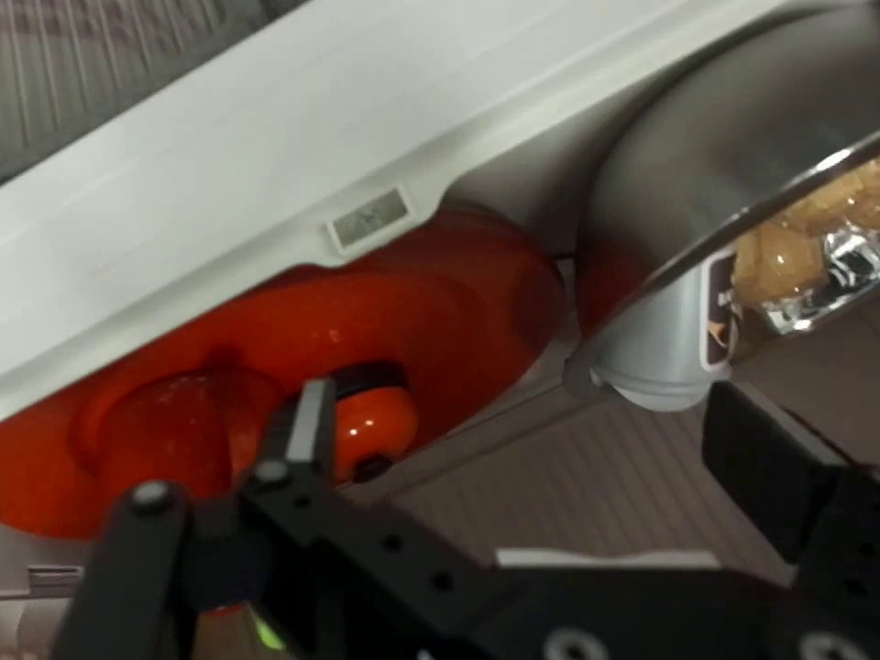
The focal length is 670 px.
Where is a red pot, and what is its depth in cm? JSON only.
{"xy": [470, 292], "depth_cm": 27.2}
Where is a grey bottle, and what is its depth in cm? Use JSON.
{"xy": [658, 339], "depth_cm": 21.2}
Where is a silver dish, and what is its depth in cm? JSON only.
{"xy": [682, 165], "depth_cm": 20.0}
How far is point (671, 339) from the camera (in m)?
0.210
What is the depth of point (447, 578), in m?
0.085
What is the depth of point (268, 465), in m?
0.115
